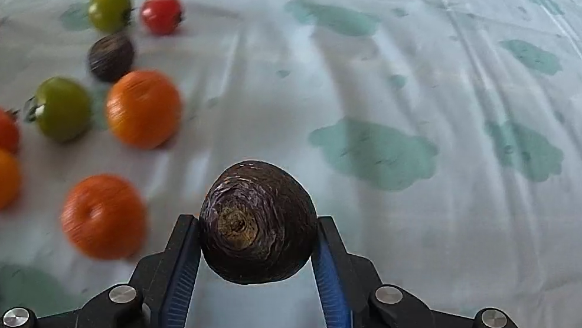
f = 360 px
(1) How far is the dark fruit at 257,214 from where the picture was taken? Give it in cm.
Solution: 10.6 cm
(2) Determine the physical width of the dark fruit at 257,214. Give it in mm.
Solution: 37 mm
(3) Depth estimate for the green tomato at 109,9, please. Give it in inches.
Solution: 9.5 in
